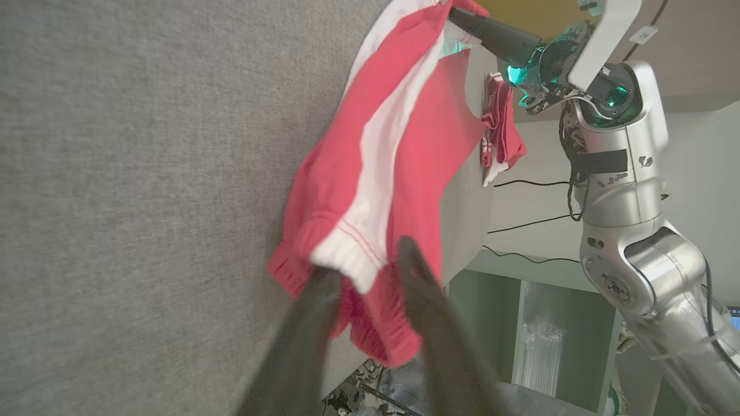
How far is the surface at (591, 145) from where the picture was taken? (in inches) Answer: 9.6 in
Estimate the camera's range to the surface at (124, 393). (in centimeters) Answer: 10.8 cm
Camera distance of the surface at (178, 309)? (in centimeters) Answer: 12.1 cm
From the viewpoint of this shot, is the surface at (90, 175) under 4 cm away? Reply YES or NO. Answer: NO
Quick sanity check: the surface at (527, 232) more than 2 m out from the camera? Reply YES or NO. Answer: NO
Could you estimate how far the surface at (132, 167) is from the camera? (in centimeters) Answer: 10.0 cm
